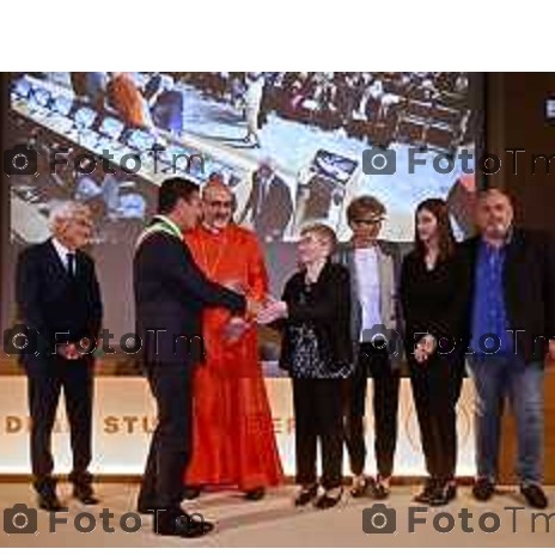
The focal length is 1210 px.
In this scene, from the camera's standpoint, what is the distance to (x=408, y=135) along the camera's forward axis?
412 cm

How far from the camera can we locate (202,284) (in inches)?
155

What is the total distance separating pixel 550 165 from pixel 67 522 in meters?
1.97

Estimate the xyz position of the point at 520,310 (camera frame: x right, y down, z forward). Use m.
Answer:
(0.81, 0.11, 4.01)

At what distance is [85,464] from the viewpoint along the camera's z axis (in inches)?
159

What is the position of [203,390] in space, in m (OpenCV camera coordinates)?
(-0.24, 0.37, 4.02)

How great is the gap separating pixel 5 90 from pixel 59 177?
1.14 ft

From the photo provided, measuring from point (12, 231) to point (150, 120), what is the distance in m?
0.60

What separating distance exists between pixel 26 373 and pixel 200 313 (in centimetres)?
62

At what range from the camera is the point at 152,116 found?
13.7 feet

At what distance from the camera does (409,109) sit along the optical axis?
4108 millimetres

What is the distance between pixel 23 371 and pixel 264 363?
0.80 meters

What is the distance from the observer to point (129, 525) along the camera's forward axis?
13.0ft

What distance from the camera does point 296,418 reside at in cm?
406

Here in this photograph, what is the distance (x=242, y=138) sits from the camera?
4183mm

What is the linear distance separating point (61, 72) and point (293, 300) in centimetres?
109

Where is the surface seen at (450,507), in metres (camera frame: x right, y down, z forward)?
(0.57, 0.76, 3.98)

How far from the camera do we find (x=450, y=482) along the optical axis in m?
4.04
